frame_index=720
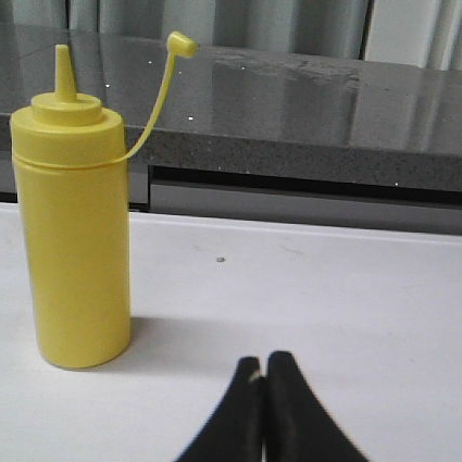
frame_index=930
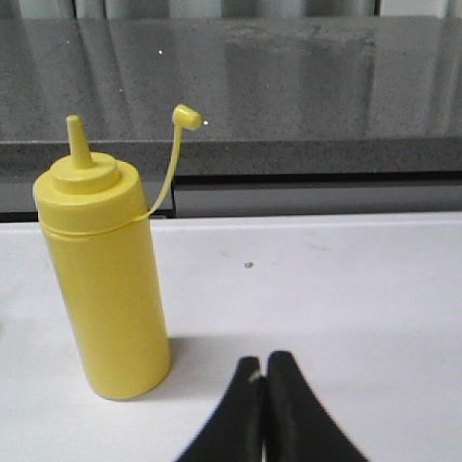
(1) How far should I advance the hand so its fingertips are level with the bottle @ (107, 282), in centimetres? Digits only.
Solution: 19.9
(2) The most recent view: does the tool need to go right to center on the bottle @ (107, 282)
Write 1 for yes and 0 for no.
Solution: 0
